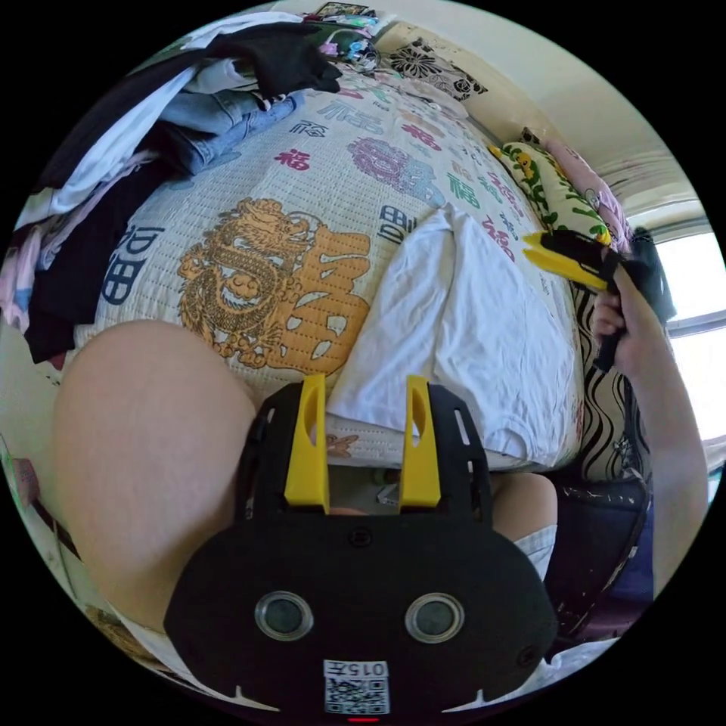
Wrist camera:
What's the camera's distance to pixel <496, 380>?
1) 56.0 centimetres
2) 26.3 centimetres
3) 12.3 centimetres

2) 26.3 centimetres

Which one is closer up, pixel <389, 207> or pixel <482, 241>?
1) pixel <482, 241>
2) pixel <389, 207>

2) pixel <389, 207>

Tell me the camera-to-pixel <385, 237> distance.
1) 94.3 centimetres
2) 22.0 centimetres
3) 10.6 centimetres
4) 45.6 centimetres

2) 22.0 centimetres

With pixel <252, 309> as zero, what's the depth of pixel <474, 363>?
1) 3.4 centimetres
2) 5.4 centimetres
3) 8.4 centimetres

3) 8.4 centimetres

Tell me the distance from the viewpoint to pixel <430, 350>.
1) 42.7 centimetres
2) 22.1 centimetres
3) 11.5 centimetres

2) 22.1 centimetres

